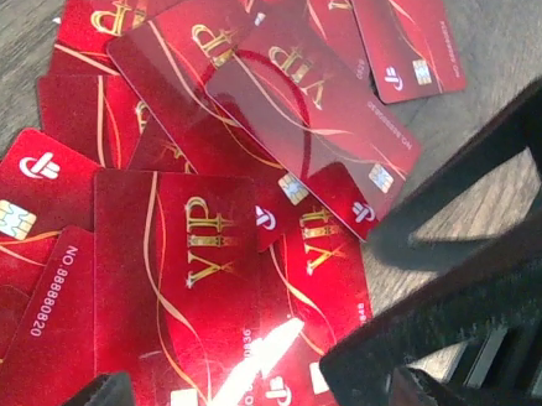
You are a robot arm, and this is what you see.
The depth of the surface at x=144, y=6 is 167 mm.
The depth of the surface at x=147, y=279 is 150 mm.
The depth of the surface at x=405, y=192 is 205 mm.
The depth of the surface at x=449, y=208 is 216 mm.
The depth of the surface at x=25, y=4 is 151 mm.
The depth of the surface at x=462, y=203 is 219 mm.
